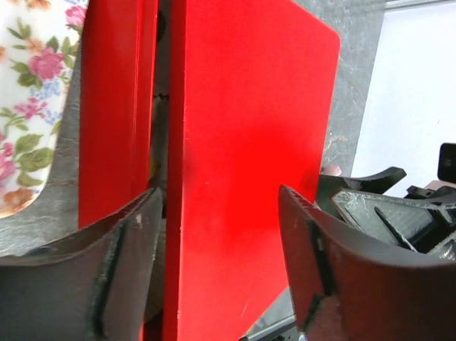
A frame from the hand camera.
What side-to-side motion aligns the claw with the flowered tray at (x=27, y=15) (centimetres)? Roughly is fine. Return JSON. Positive means right.
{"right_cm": -9}
Report the depth value at the flowered tray at (x=27, y=15). I need it in centimetres. Roughly is fine. Return JSON.
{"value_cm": 15}
